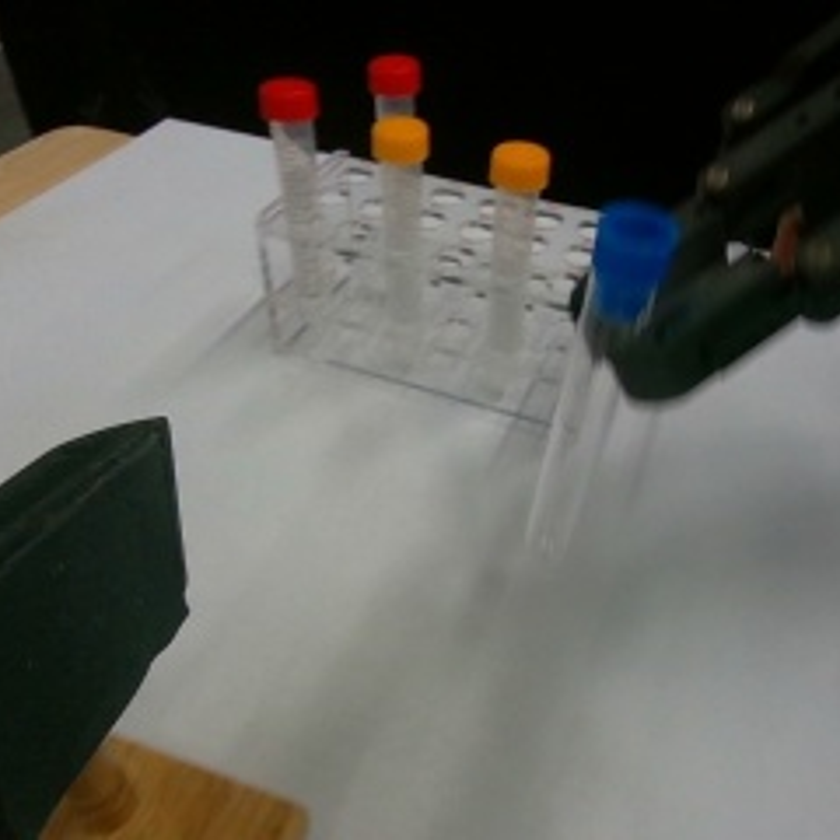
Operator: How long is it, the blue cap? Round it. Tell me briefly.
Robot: About 1 inch, I think.
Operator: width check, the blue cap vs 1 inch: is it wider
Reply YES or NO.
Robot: NO
